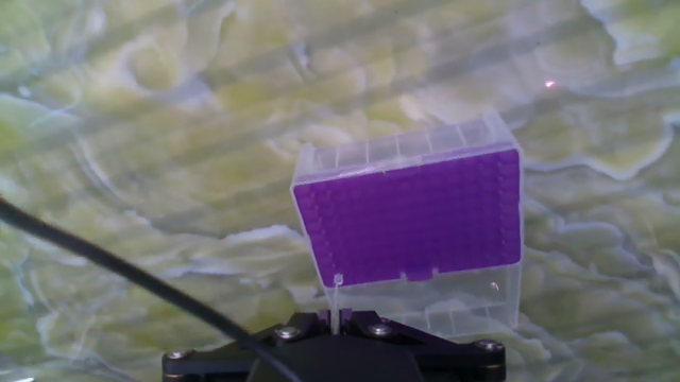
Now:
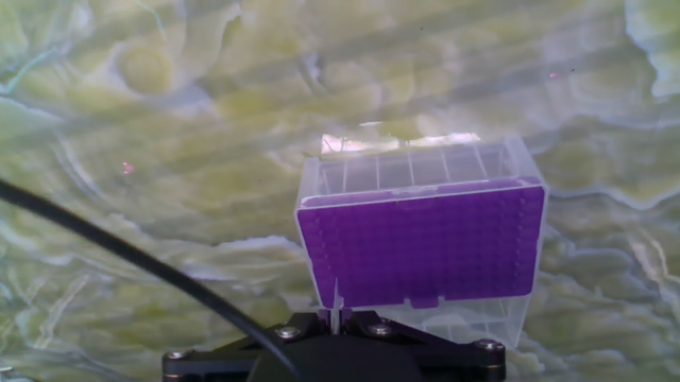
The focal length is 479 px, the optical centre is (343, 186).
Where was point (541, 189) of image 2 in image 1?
[515, 151]
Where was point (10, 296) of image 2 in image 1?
[31, 301]
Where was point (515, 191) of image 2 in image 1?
[492, 155]
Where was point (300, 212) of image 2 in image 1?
[296, 188]
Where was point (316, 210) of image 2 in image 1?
[310, 185]
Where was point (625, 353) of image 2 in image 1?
[629, 335]
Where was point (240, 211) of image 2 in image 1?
[244, 201]
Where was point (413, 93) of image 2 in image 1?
[395, 76]
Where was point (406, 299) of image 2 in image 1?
[402, 274]
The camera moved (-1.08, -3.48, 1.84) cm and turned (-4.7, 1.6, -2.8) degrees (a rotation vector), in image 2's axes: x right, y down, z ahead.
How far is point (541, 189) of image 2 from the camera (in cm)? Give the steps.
In image 1: (515, 151)
Lens distortion: small
With the camera's turn undone = (515, 151) rotated by (4.7, -1.6, 2.8) degrees = (504, 120)
Disparity in y = 120 - 189 = -69 px
Pixels from centre = 120 - 186 = -66 px
Depth = (focal length * move down - pixels from centre * move ahead) / disparity = (479 * (-3.48) - (-66) * 1.84) / (-69) = (-1666.92 - (-121.44)) / (-69) = -1545.48 / (-69) = 22.4 cm
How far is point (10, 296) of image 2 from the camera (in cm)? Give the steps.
In image 1: (31, 301)
Lens distortion: small
With the camera's turn undone = (31, 301) rotated by (4.7, -1.6, 2.8) degrees = (12, 246)
Disparity in y = 246 - 296 = -50 px
Pixels from centre = 246 - 186 = 60 px
Depth = (focal length * move down - pixels from centre * move ahead) / disparity = (479 * (-3.48) - 60 * 1.84) / (-50) = (-1666.92 - 110.4) / (-50) = -1777.32 / (-50) = 35.5 cm
